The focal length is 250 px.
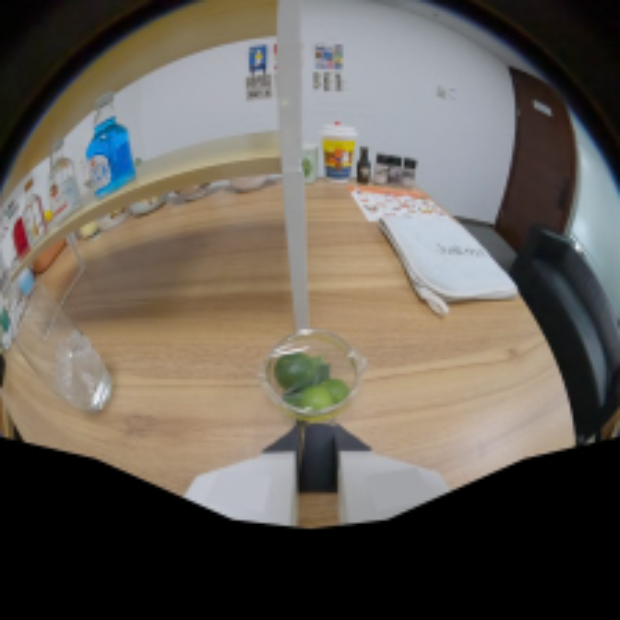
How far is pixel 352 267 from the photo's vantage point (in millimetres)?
297

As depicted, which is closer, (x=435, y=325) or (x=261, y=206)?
(x=435, y=325)

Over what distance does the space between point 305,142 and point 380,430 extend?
6.401ft

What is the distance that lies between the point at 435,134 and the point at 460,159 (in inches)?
14.66

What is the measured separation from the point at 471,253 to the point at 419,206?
0.205m

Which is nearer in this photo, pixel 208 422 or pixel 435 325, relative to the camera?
pixel 208 422

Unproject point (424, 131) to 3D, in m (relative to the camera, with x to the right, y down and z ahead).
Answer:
(0.962, -1.515, 1.409)

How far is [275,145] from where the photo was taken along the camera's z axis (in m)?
0.139

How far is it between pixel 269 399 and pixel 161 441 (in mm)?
104

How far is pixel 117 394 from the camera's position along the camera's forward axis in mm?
174

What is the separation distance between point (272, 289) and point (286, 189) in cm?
15.8

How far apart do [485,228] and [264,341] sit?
9.442ft

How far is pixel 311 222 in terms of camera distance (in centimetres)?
37.8

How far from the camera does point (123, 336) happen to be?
223 millimetres

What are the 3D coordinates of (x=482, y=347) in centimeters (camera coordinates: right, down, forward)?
(18.6, 3.9, 21.0)

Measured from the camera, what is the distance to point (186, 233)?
1.225ft

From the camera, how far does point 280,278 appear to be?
0.926 ft

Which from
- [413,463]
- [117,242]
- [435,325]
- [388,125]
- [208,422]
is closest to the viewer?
[413,463]

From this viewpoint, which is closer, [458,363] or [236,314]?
[458,363]

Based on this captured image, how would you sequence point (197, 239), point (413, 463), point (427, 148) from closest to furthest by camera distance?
point (413, 463)
point (197, 239)
point (427, 148)

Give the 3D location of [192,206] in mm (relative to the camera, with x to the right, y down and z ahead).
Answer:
(-270, -242, 469)

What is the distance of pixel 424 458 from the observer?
5.72 inches

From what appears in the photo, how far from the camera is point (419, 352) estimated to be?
21.1 cm
